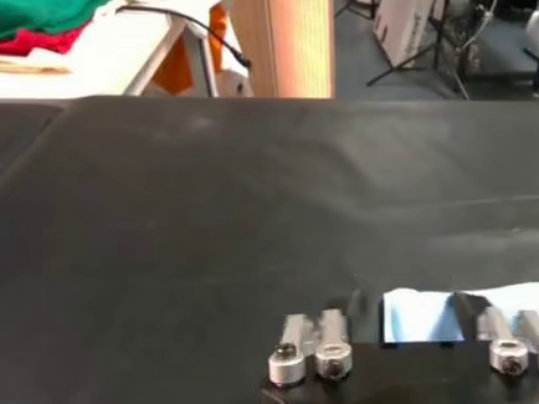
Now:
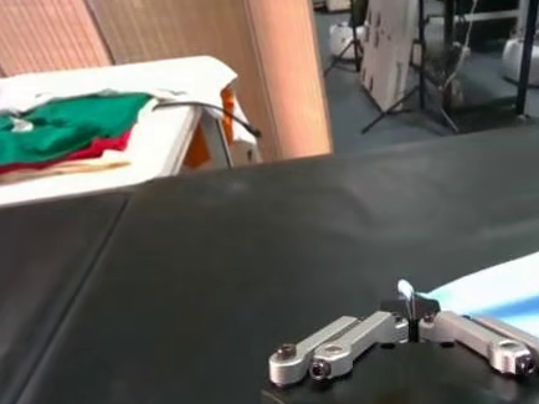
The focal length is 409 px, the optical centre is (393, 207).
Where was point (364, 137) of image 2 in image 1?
[368, 90]
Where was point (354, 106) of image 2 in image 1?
[363, 55]
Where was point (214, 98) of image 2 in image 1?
[199, 13]
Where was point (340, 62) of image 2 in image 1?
[355, 5]
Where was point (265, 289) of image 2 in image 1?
[209, 271]
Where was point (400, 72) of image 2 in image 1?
[417, 26]
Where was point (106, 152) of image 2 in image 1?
[36, 51]
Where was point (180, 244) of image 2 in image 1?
[108, 188]
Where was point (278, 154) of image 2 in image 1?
[273, 93]
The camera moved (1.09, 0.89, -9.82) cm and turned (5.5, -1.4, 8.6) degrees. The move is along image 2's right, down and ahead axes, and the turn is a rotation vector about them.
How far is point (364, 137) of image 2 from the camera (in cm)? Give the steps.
Same point in image 1: (368, 90)
Lens distortion: small
Without the rotation = (368, 90) rotated by (-5.5, 1.4, -8.6) degrees = (365, 136)
Disparity in x = 365 - 364 = 1 px, too small to triangulate
Depth by eye ≈ 237.5 cm
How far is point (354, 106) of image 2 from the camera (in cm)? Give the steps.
Same point in image 1: (363, 55)
Lens distortion: small
Without the rotation = (363, 55) rotated by (-5.5, 1.4, -8.6) degrees = (355, 104)
Disparity in y = 104 - 106 = -2 px, too small to triangulate
Depth by eye ≈ 278.8 cm
